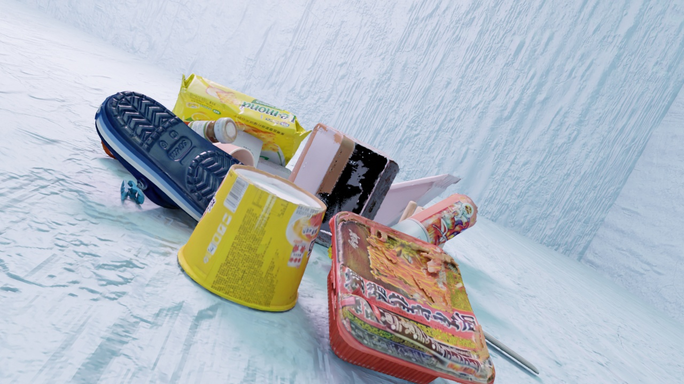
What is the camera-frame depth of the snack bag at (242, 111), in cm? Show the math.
Opposite edges: (180, 90), (299, 146)
Real size parallel to the image plane ≈ 24.0 cm
Size in pixels = √((299 − 180)² + (146 − 90)²) = 132 px
Focal length ≈ 490 px
Depth = focal length × real size / size in pixels = 490 × 24.0 / 132 = 89.1 cm
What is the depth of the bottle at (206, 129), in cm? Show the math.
Opposite edges: (96, 125), (249, 150)
Real size parallel to the image plane ≈ 21.4 cm
Size in pixels = √((249 − 96)² + (150 − 125)²) = 155 px
Depth = focal length × real size / size in pixels = 490 × 21.4 / 155 = 67.7 cm
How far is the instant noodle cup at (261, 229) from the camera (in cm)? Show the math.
Opposite edges: (276, 175), (229, 300)
Real size parallel to the image plane ≈ 14.1 cm
Size in pixels = √((276 − 229)² + (300 − 175)²) = 134 px
Depth = focal length × real size / size in pixels = 490 × 14.1 / 134 = 51.6 cm
